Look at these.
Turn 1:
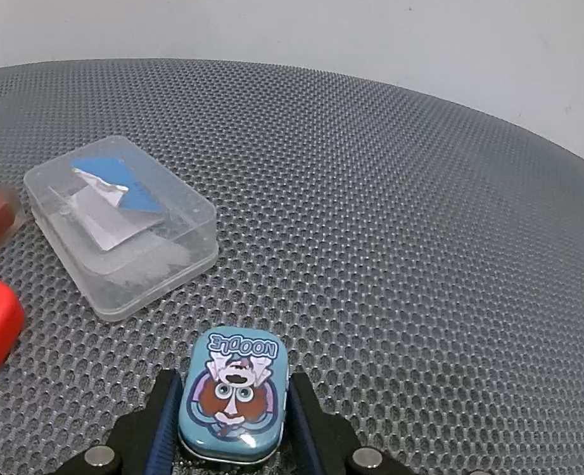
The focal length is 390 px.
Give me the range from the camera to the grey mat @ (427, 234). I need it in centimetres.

around 19.9 centimeters

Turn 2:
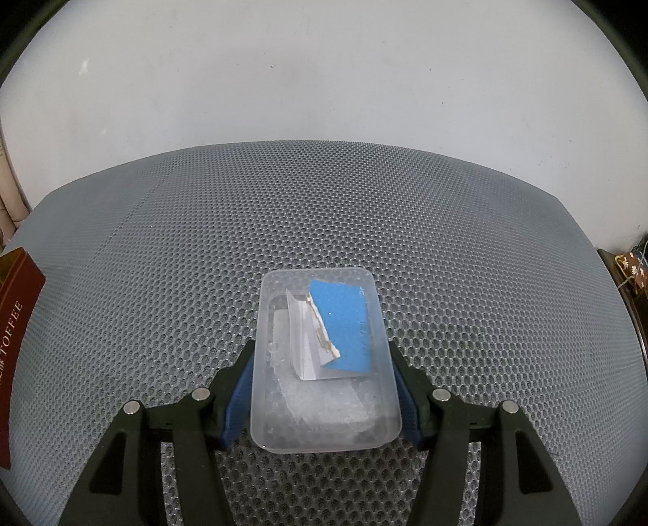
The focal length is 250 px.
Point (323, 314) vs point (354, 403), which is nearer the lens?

point (354, 403)

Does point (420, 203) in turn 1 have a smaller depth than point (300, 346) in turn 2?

no

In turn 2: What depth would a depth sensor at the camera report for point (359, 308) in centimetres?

around 11.6 centimeters

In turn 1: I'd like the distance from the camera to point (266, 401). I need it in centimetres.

around 10.0 centimeters

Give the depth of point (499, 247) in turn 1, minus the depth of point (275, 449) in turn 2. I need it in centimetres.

12.7 centimeters

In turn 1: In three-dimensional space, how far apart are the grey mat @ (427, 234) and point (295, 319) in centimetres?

around 9.3 centimeters

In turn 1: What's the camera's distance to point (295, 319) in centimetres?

around 15.1 centimeters

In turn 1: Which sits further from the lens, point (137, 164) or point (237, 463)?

point (137, 164)

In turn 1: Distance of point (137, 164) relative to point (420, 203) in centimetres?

around 15.6 centimeters

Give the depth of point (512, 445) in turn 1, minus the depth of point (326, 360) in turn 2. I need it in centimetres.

2.2 centimeters

